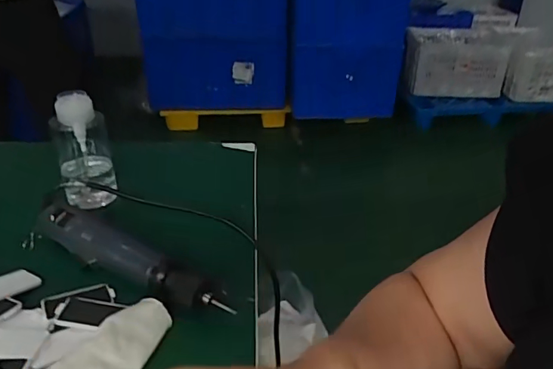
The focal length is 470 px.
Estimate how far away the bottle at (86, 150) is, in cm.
58.3
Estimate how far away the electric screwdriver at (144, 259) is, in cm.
49.1
